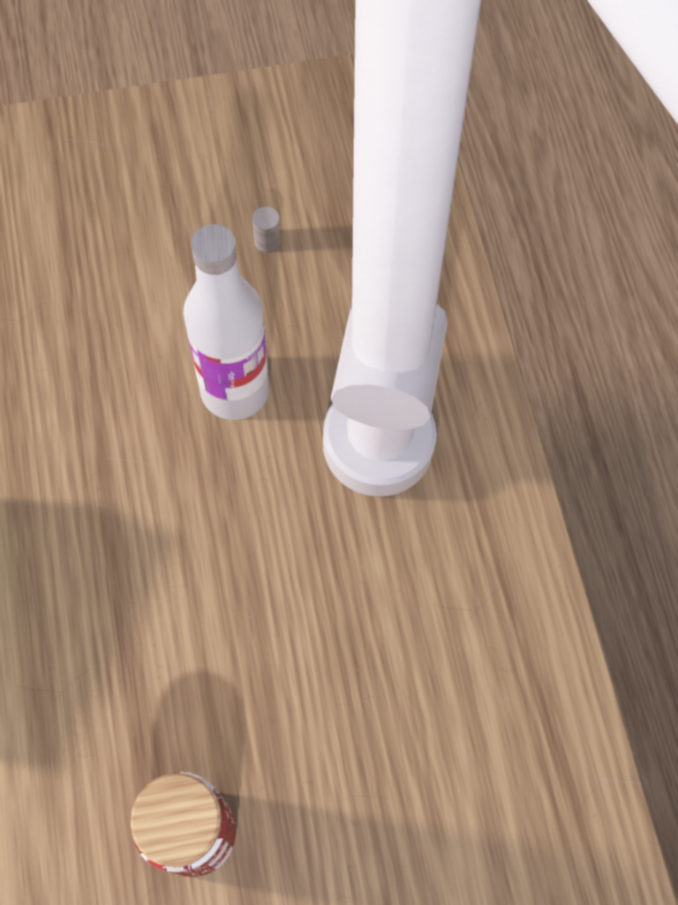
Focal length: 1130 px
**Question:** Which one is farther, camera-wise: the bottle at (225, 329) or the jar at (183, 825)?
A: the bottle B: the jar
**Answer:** A

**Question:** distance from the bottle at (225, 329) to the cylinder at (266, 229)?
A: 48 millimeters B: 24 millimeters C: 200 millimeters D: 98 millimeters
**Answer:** C

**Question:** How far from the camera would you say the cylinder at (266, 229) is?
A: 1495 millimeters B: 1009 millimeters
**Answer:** B

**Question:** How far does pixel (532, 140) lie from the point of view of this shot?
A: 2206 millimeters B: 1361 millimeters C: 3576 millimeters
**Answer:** A

